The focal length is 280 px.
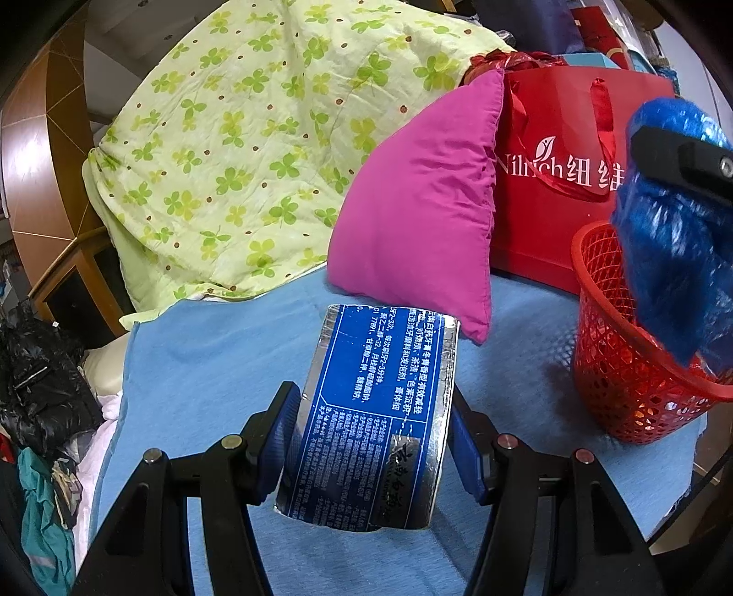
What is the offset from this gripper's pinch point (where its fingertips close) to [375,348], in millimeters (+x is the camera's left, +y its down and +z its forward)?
(-4, -21, -21)

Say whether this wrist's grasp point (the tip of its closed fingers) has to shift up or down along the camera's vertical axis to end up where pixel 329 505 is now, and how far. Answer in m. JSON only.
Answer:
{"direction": "down", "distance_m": 0.030}

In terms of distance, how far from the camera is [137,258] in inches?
30.35

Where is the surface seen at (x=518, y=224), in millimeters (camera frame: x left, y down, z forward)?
(-229, -135, 363)

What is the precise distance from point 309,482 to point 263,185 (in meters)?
0.957

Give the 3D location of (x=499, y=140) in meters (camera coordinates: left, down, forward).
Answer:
(-0.198, -0.259, 0.325)

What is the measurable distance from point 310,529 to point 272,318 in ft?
1.362

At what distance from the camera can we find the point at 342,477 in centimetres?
8.4

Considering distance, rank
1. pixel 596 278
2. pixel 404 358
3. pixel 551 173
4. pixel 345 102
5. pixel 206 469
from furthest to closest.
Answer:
1. pixel 345 102
2. pixel 551 173
3. pixel 596 278
4. pixel 404 358
5. pixel 206 469

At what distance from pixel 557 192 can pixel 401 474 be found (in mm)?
382

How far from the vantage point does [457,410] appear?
0.308 feet

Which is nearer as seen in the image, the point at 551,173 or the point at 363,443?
the point at 363,443

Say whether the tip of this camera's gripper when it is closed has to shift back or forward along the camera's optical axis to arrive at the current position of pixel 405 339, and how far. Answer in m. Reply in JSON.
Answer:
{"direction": "back", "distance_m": 0.021}

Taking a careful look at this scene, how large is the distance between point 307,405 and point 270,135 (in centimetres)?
99.4

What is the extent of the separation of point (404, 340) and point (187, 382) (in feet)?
1.659

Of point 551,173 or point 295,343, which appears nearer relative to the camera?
point 551,173

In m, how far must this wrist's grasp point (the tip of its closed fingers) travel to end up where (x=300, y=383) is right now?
0.257

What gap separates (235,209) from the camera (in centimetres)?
82.3

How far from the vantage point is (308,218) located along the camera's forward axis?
0.846 metres

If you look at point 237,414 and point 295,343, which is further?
point 295,343

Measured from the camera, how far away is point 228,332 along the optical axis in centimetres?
54.7

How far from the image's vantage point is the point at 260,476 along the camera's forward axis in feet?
0.221

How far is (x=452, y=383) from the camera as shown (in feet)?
0.325

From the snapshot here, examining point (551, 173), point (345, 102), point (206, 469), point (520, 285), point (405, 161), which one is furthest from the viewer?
point (345, 102)

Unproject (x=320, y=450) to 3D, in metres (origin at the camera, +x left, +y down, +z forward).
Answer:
(0.016, 0.048, 0.090)

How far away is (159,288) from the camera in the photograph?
83.1 centimetres

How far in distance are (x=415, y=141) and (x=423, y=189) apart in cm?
9.8
